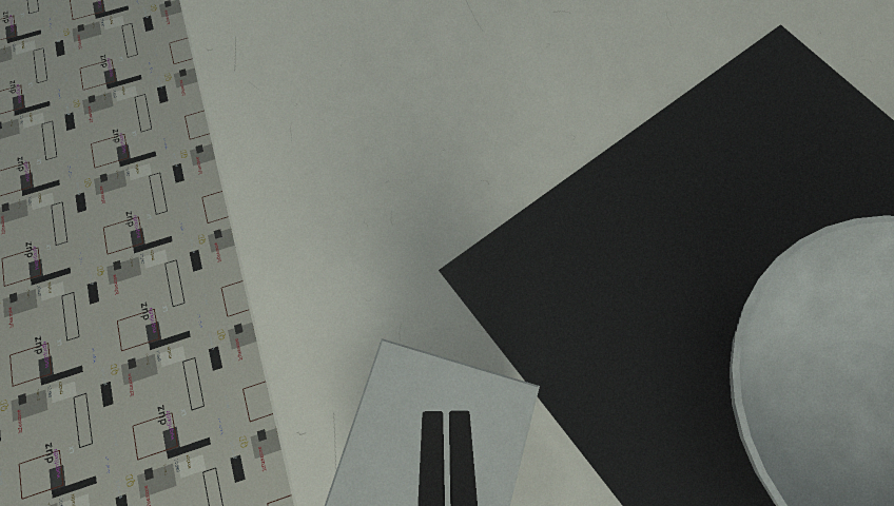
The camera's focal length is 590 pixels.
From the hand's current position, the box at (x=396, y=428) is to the left.
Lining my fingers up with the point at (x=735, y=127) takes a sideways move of seven inches to the right.
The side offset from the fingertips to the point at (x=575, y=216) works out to three inches to the right.
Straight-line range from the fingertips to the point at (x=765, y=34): fourteen inches.
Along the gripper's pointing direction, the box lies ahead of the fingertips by three inches.
